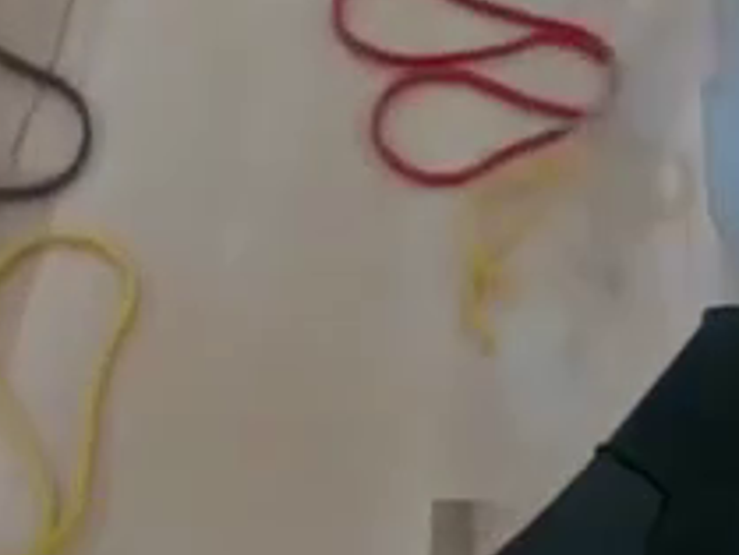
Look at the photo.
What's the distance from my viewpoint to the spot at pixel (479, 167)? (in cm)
29.2 cm
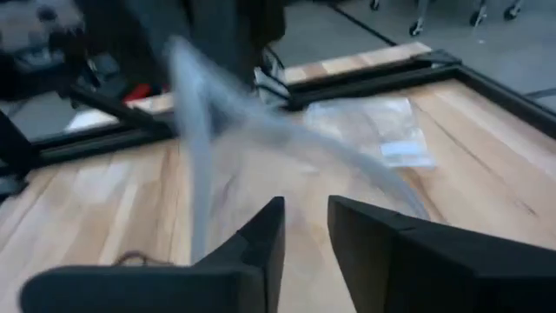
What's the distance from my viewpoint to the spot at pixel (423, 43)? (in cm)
247.2 cm
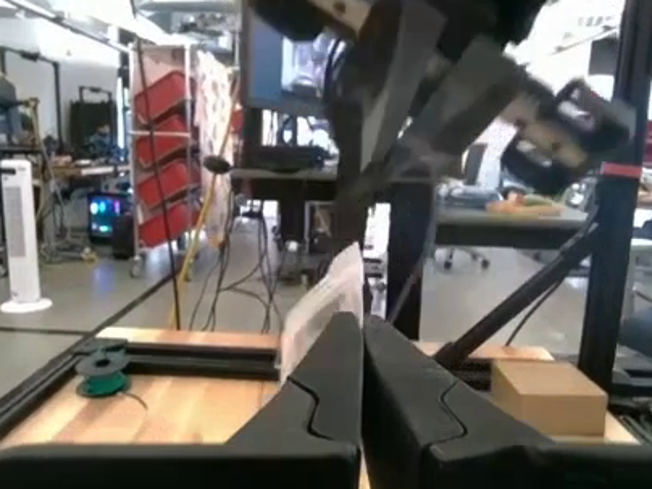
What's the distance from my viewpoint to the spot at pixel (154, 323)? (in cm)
306.0 cm
